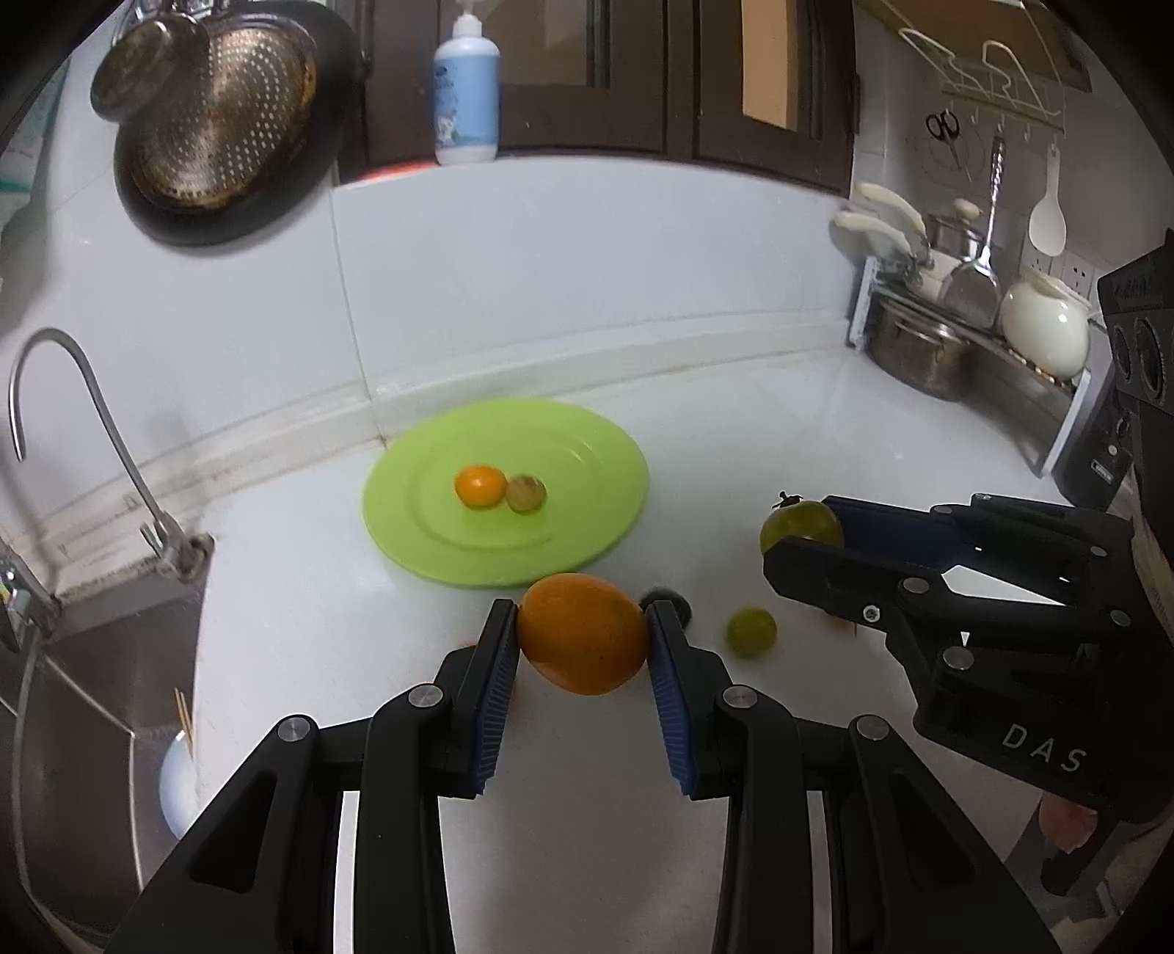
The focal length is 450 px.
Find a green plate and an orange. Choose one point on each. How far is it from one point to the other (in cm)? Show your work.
Green plate: pixel (593, 468), depth ≈ 35.5 cm
Orange: pixel (580, 630), depth ≈ 10.2 cm
Difference in the image plane ≈ 5.5 cm
Depth difference = 35.5 − 10.2 = 25.3 cm
Distance = √(difference in the image plane² + depth difference²) = √(5.5² + 25.3²) = 25.9 cm
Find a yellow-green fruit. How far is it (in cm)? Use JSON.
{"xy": [752, 630], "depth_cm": 22.8}
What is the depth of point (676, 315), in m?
0.489
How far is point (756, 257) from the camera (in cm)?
47.9
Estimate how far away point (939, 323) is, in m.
0.453
